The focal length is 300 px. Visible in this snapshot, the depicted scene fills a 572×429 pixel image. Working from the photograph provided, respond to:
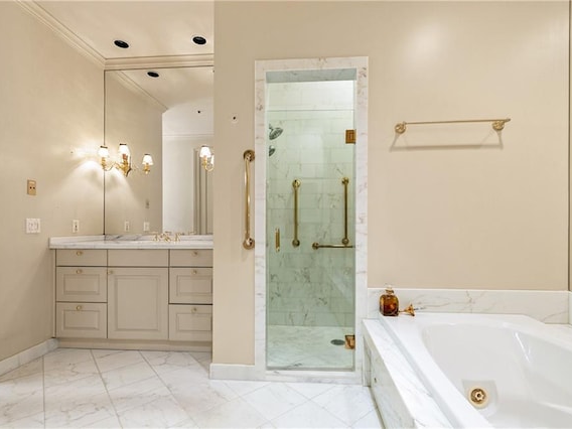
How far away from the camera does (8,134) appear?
6.70 ft

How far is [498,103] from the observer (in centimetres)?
183

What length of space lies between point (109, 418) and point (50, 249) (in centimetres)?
150

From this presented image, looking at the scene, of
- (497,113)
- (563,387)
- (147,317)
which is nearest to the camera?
(563,387)

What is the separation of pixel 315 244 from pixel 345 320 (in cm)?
72

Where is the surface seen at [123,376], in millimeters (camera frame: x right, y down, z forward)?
(-1075, 1069, 1987)

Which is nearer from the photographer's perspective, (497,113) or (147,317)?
(497,113)

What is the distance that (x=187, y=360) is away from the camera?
224 centimetres

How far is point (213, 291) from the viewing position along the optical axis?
196 cm

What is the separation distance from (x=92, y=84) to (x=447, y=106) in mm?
2983

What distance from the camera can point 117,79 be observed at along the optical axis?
2912 millimetres

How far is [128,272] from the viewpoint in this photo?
240cm

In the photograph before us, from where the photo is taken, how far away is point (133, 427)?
1480 mm

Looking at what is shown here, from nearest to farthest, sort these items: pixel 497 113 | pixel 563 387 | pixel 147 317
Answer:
pixel 563 387, pixel 497 113, pixel 147 317

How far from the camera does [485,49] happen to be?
1.84m

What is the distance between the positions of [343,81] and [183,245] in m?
1.69

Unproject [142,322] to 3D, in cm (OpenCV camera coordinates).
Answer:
(-114, 86, 238)

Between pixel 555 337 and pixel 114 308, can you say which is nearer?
pixel 555 337

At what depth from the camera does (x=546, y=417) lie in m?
1.34

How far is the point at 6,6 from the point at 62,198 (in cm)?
136

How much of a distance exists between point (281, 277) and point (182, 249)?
2.65 feet

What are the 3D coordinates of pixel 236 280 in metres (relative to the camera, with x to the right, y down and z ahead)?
(-0.33, 0.43, 1.96)

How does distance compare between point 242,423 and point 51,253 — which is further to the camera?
point 51,253
